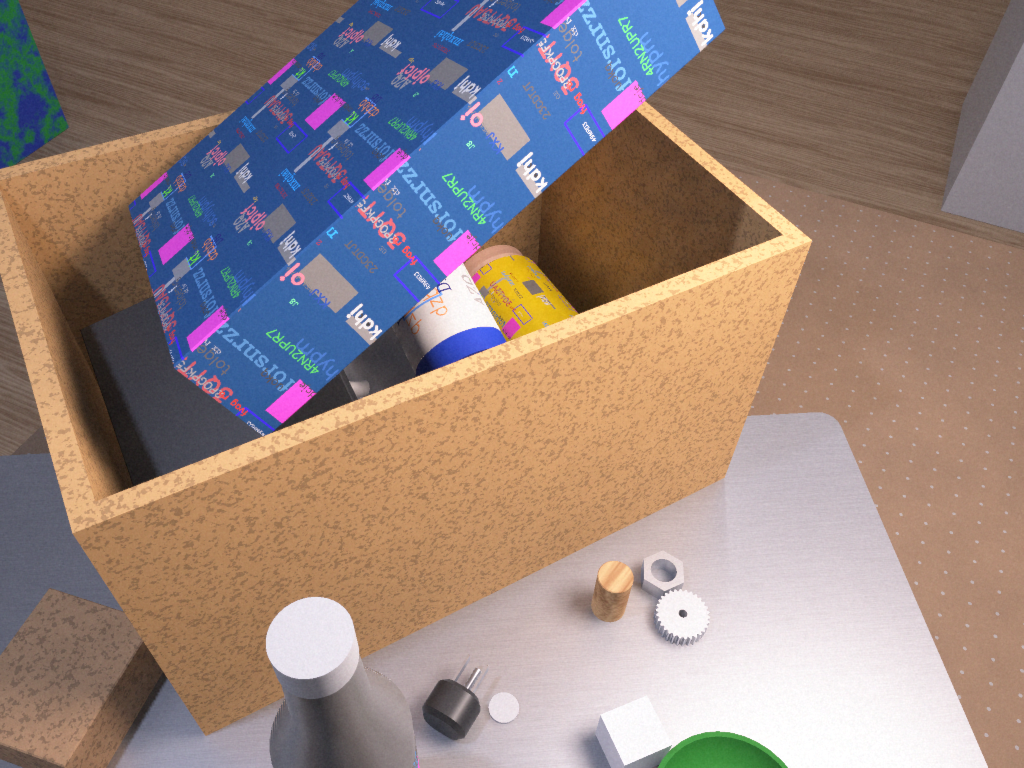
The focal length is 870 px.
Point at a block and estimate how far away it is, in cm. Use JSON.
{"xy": [633, 736], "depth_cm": 48.1}
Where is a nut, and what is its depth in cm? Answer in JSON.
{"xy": [662, 564], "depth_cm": 57.8}
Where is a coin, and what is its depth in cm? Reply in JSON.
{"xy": [503, 708], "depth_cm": 51.6}
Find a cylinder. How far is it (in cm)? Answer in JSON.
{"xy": [612, 591], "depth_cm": 52.7}
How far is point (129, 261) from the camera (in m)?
0.56
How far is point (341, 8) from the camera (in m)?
2.54
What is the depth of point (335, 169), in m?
0.38
